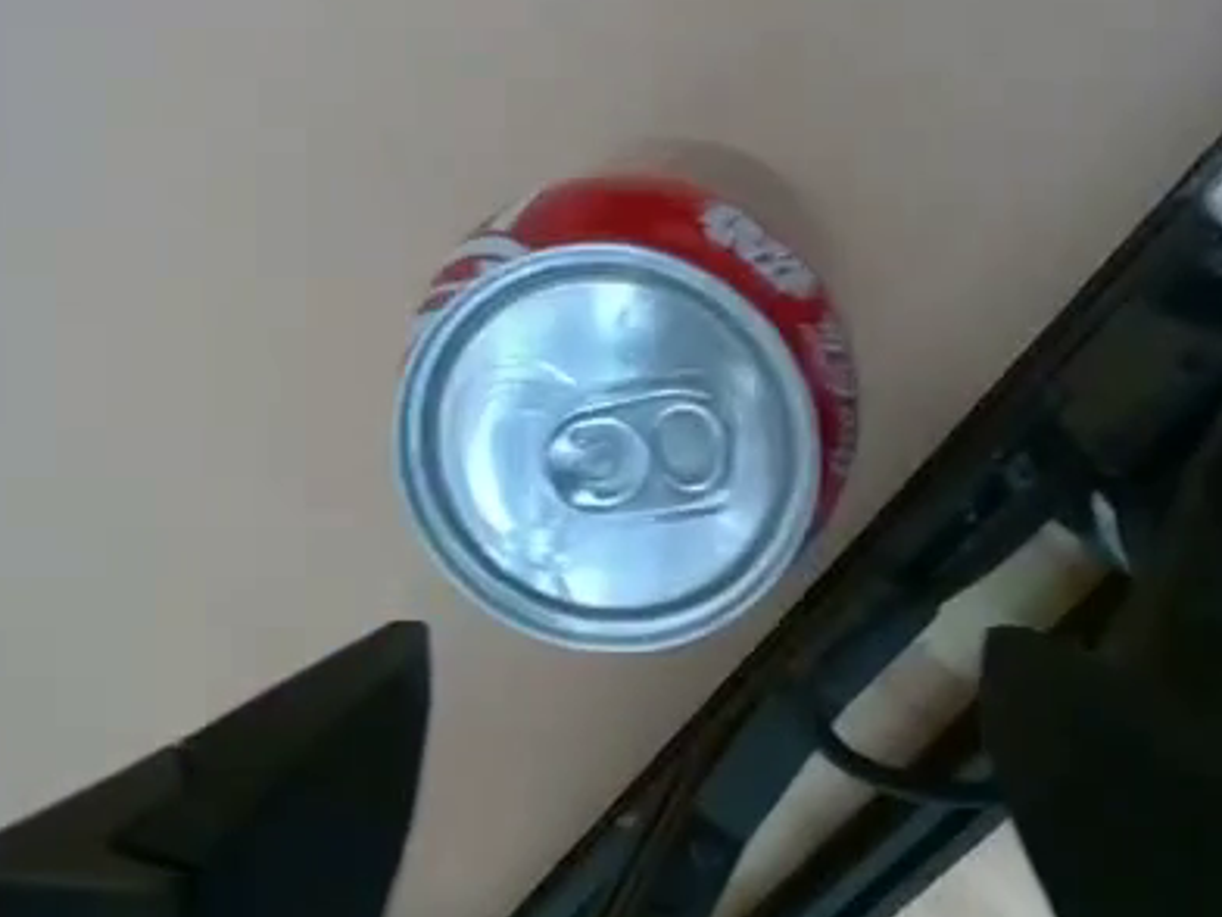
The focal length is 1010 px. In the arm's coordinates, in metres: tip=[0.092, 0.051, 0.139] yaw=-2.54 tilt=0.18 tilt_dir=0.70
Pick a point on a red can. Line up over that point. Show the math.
Red can: pixel (621, 441)
Going straight down, the gripper lands at: (739, 562)
Gap right in the image: about -0.015 m
Gap up in the image: about 0.015 m
Image right, in the arm's axes = (cos(yaw), sin(yaw)) = (cos(-2.54), sin(-2.54)) = (-0.824, -0.566)
Image up, in the arm's axes = (-sin(yaw), cos(yaw)) = (0.566, -0.824)
Move = gap right * image right + gap up * image up = -0.015 * (-0.824, -0.566) + 0.015 * (0.566, -0.824) = (0.021, -0.004) m
New position = tip + move = (0.092, 0.051) + (0.021, -0.004) = (0.113, 0.047) m
Distance to move = sqrt(0.021^2 + (-0.004)^2) = 0.021 m
Lined up before moving (within 0.02 m)? 0.021 >= 0.02, so no
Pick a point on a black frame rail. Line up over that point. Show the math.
Black frame rail: pixel (918, 616)
Going straight down, the gripper lands at: (739, 562)
Gap right in the image: about 0.035 m
Gap up in the image: about -0.048 m
Image right, in the arm's axes = (cos(yaw), sin(yaw)) = (cos(-2.54), sin(-2.54)) = (-0.824, -0.566)
Image up, in the arm's axes = (-sin(yaw), cos(yaw)) = (0.566, -0.824)
Move = gap right * image right + gap up * image up = 0.035 * (-0.824, -0.566) + (-0.048) * (0.566, -0.824) = (-0.056, 0.020) m
New position = tip + move = (0.092, 0.051) + (-0.056, 0.020) = (0.036, 0.071) m
Distance to move = sqrt((-0.056)^2 + 0.020^2) = 0.059 m
Lined up before moving (within 0.02 m)? 0.059 >= 0.02, so no
